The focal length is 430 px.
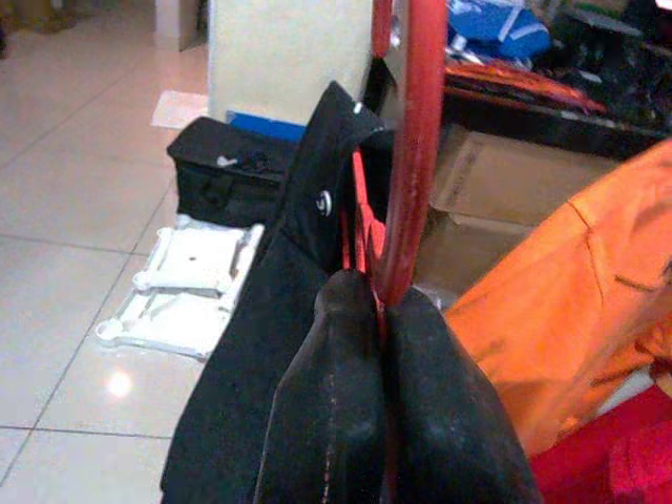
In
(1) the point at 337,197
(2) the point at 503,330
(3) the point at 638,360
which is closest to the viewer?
(1) the point at 337,197

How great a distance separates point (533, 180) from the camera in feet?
3.030

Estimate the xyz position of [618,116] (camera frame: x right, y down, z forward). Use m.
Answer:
(0.559, -0.272, 0.843)

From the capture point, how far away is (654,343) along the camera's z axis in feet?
1.848

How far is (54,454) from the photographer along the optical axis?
0.775 metres

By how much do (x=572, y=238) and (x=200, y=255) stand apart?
96.5cm

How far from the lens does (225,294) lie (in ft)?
3.435

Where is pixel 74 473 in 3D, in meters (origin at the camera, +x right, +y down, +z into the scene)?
(-0.484, 0.402, 0.763)

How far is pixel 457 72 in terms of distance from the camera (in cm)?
81.1

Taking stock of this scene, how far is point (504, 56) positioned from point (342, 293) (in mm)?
1026

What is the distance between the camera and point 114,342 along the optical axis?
0.954 meters

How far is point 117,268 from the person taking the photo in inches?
44.27

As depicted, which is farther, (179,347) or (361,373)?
(179,347)

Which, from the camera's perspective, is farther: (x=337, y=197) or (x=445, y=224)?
(x=445, y=224)

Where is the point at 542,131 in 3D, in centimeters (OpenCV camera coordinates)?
(41.0, -24.4, 85.5)

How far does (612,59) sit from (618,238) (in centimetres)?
68.7

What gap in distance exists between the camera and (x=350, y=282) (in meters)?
0.083

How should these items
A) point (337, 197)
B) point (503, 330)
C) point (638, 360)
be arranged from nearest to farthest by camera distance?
point (337, 197) → point (503, 330) → point (638, 360)

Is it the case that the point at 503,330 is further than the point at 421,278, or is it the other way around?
the point at 421,278

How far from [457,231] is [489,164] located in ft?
0.524

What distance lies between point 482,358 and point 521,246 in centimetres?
13.8

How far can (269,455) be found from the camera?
6.1cm

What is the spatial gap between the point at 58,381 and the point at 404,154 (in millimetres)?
1044
